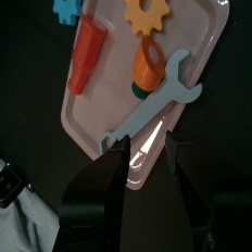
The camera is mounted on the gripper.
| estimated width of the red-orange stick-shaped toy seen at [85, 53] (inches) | 1.2 |
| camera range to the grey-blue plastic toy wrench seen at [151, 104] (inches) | 8.2 |
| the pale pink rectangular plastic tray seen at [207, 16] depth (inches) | 6.9 |
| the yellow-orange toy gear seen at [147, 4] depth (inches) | 7.4 |
